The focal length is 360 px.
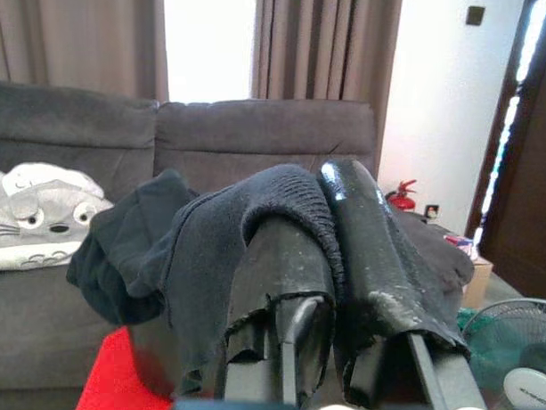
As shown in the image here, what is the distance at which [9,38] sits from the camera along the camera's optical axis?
141.2 centimetres

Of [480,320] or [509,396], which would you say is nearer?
[509,396]

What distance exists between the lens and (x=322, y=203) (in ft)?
0.23

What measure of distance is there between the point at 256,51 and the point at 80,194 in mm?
924

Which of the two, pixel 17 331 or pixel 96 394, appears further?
pixel 17 331

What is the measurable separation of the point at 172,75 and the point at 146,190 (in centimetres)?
121.8

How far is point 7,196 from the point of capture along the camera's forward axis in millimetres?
962

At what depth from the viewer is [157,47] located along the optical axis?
1.48m

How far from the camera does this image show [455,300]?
0.98 m

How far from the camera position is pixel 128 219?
472 mm

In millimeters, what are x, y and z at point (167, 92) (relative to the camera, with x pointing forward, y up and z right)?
(1535, 483, -453)

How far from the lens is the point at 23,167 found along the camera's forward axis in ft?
3.55

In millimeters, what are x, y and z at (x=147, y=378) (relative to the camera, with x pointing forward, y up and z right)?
(634, -304, -221)

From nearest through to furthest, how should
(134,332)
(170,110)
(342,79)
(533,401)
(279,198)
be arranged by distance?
(279,198) < (134,332) < (533,401) < (170,110) < (342,79)

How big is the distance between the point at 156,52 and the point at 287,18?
1.831 ft

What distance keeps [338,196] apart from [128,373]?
2.513 feet

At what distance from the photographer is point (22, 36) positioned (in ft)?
4.75
